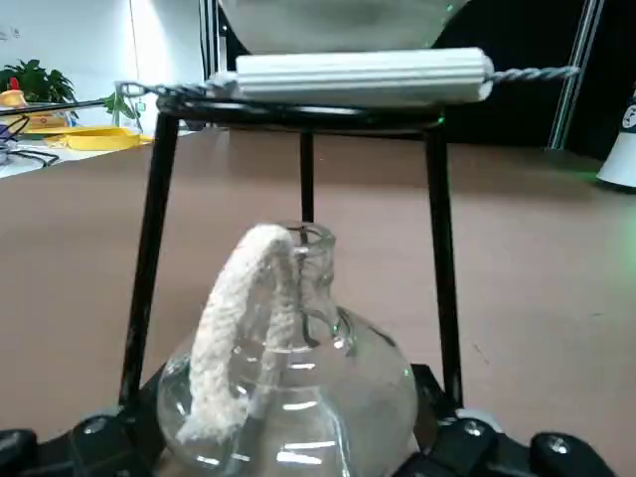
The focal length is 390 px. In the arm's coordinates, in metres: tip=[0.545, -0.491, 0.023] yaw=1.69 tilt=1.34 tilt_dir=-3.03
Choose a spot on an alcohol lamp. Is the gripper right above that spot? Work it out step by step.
Alcohol lamp: at (288, 388)
Going straight down, the gripper lands at: (299, 369)
Offset right in the picture ≈ -0.002 m
Offset up in the picture ≈ -0.030 m
Picture right, in the arm's axes = (cos(yaw), sin(yaw)) = (cos(1.69), sin(1.69)) = (-0.119, 0.993)
Picture up, in the arm's axes = (-sin(yaw), cos(yaw)) = (-0.993, -0.119)
Move = offset right × picture right + offset up × picture up = -0.002 × (-0.119, 0.993) + (-0.030) × (-0.993, -0.119) = (0.030, 0.002) m
Goal = tip + move = (0.545, -0.491) + (0.030, 0.002) = (0.575, -0.489) m
Length of the move = √(0.030² + 0.002²) = 0.030 m
Lined up (within 0.02 m)? 0.030 ≥ 0.02, so no
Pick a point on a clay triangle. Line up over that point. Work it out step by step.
Clay triangle: at (353, 76)
Going straight down, the gripper lands at: (299, 369)
Offset right in the picture ≈ 0.014 m
Offset up in the picture ≈ -0.029 m (measured parallel to the ground, though from here the point appears above the landing spot)
Picture right, in the arm's axes = (cos(yaw), sin(yaw)) = (cos(1.69), sin(1.69)) = (-0.119, 0.993)
Picture up, in the arm's axes = (-sin(yaw), cos(yaw)) = (-0.993, -0.119)
Move = offset right × picture right + offset up × picture up = 0.014 × (-0.119, 0.993) + (-0.029) × (-0.993, -0.119) = (0.027, 0.017) m
Goal = tip + move = (0.545, -0.491) + (0.027, 0.017) = (0.572, -0.474) m
Length of the move = √(0.027² + 0.017²) = 0.032 m
Lined up to begin with (within 0.02 m)? 0.032 ≥ 0.02, so no
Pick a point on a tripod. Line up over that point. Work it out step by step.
Tripod: at (307, 179)
Going straight down, the gripper lands at: (299, 369)
Offset right in the picture ≈ -0.001 m
Offset up in the picture ≈ 0.073 m
Picture right, in the arm's axes = (cos(yaw), sin(yaw)) = (cos(1.69), sin(1.69)) = (-0.119, 0.993)
Picture up, in the arm's axes = (-sin(yaw), cos(yaw)) = (-0.993, -0.119)
Move = offset right × picture right + offset up × picture up = -0.001 × (-0.119, 0.993) + 0.073 × (-0.993, -0.119) = (-0.072, -0.010) m
Goal = tip + move = (0.545, -0.491) + (-0.072, -0.010) = (0.473, -0.501) m
Length of the move = √((-0.072)² + (-0.010)²) = 0.073 m
Lined up to begin with (within 0.02 m)? 0.073 ≥ 0.02, so no
